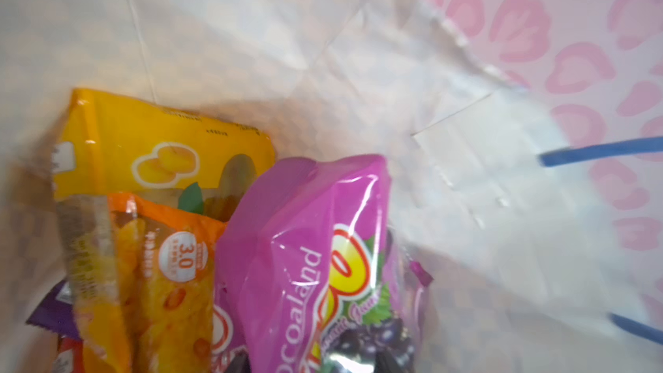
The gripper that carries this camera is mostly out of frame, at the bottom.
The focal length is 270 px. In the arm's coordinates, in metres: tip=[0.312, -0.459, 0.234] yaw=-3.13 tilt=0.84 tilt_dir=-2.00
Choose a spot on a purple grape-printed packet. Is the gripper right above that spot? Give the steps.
Purple grape-printed packet: pixel (317, 301)
Going straight down, the gripper lands at: (309, 368)
Error right in the picture ≈ -0.004 m
Error up in the picture ≈ 0.022 m
Picture right, in the arm's axes = (cos(yaw), sin(yaw)) = (cos(-3.13), sin(-3.13)) = (-1.000, -0.012)
Picture up, in the arm's axes = (-sin(yaw), cos(yaw)) = (0.012, -1.000)
Move = error right × picture right + error up × picture up = -0.004 × (-1.000, -0.012) + 0.022 × (0.012, -1.000) = (0.004, -0.022) m
New position = tip + move = (0.312, -0.459) + (0.004, -0.022) = (0.316, -0.481) m
Length of the move = √(0.004² + (-0.022)²) = 0.022 m
Lined up (within 0.02 m)? 0.022 ≥ 0.02, so no
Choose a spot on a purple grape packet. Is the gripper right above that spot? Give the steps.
Purple grape packet: pixel (51, 316)
Going straight down, the gripper lands at: (309, 368)
Error right in the picture ≈ -0.107 m
Error up in the picture ≈ 0.013 m
Picture right, in the arm's axes = (cos(yaw), sin(yaw)) = (cos(-3.13), sin(-3.13)) = (-1.000, -0.012)
Picture up, in the arm's axes = (-sin(yaw), cos(yaw)) = (0.012, -1.000)
Move = error right × picture right + error up × picture up = -0.107 × (-1.000, -0.012) + 0.013 × (0.012, -1.000) = (0.107, -0.012) m
New position = tip + move = (0.312, -0.459) + (0.107, -0.012) = (0.419, -0.471) m
Length of the move = √(0.107² + (-0.012)²) = 0.108 m
Lined up (within 0.02 m)? 0.108 ≥ 0.02, so no
